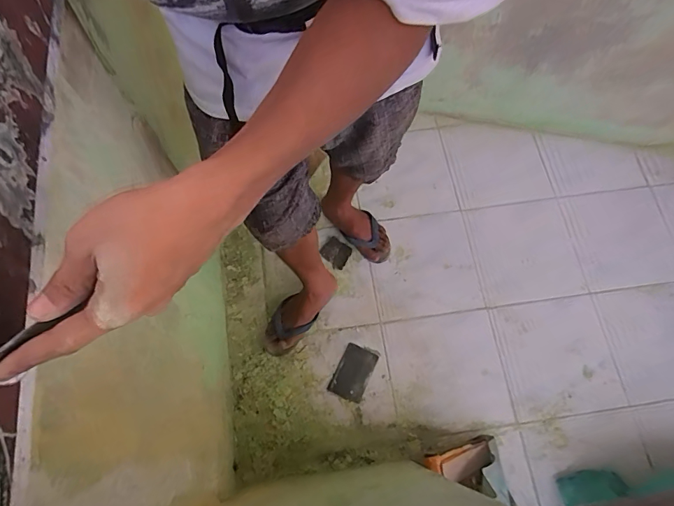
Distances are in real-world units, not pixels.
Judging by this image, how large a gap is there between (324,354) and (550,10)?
3.303 ft

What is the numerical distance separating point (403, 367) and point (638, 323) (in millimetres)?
659

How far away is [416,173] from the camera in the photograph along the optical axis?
1.30 meters

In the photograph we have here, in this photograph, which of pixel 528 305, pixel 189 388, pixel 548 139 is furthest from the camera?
pixel 548 139

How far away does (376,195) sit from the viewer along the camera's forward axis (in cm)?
126.3

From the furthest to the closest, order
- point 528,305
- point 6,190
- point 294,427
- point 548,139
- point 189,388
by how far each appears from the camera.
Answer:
point 548,139 → point 528,305 → point 294,427 → point 189,388 → point 6,190

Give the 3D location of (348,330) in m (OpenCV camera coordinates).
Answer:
(0.031, 0.211, 1.152)

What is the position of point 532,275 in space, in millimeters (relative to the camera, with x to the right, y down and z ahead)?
(553, 64, 1207)

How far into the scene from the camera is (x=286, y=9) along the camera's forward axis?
0.40 metres

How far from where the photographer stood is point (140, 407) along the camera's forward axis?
57.6 cm

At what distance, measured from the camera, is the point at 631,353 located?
44.78 inches

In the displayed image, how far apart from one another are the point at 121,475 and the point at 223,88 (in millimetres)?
472

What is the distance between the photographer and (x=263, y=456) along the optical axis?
1040mm

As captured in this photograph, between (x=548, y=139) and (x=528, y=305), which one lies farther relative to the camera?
(x=548, y=139)

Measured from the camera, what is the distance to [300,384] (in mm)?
1100

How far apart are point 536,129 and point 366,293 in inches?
28.73

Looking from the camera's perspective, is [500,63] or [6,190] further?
[500,63]

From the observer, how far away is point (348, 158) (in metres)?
0.74

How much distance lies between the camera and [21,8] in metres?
0.37

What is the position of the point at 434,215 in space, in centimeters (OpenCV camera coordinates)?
(28.9, -11.1, 126.4)

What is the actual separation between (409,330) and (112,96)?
0.86 m

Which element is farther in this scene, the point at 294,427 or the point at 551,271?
the point at 551,271

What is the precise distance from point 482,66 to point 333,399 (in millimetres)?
967
